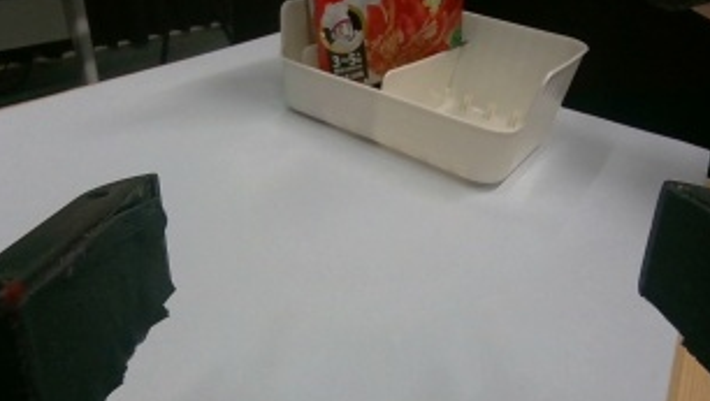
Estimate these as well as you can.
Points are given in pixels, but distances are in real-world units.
Can you measure pixel (351, 168) to pixel (8, 5)? about 162.7 cm
which is deeper pixel (8, 5) or pixel (351, 168) pixel (8, 5)
From this vantage point, how far off is pixel (142, 8)? about 233.0 cm
please estimate depth for pixel (191, 365) about 23.3 cm
Quick one: depth of pixel (360, 270)? about 29.7 cm
distance pixel (191, 365) and pixel (360, 270) about 10.7 cm
Check whether pixel (667, 112) lies at a greater depth than pixel (560, 70). yep
